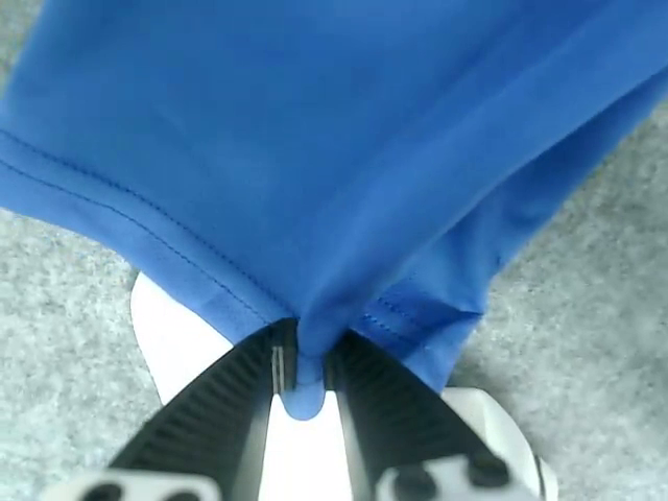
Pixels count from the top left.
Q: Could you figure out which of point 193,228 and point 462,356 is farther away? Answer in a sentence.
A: The farther one is point 462,356.
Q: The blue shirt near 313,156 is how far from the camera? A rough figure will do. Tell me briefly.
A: Looks like 5 inches.
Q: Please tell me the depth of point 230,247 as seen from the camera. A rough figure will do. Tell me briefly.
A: About 6 inches from the camera.
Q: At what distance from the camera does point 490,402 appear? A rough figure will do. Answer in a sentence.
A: I'd estimate 7 inches.
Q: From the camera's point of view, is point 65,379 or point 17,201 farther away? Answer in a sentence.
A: My answer is point 65,379.
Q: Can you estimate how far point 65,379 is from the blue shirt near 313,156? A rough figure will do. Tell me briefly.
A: About 5 inches apart.
